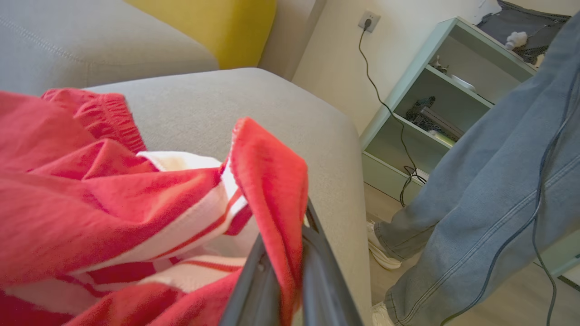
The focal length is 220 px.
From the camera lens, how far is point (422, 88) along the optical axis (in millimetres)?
1109

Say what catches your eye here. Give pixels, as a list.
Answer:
- yellow cushion [204, 22]
- seat [254, 100]

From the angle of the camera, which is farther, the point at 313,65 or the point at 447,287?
the point at 313,65

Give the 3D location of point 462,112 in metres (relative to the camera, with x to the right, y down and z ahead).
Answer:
(0.878, -0.251, 1.110)

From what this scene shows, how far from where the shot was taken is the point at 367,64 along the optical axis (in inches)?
47.87

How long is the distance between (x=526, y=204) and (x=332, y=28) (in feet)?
3.78

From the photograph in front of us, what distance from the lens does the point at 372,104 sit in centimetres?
129.4

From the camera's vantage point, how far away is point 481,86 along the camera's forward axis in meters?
1.05

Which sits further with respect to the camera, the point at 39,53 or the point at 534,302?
the point at 534,302

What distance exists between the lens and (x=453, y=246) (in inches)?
18.90

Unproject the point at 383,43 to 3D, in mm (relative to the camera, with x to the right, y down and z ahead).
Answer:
(492, -619, 1157)

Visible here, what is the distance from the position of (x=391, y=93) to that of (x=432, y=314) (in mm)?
1022

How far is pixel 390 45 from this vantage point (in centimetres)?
115.0

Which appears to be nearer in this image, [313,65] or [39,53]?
[39,53]

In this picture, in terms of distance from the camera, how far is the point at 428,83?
1091 millimetres

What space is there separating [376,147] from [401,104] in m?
0.26

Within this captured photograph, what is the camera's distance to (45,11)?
0.40m

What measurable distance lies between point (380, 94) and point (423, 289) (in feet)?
3.40
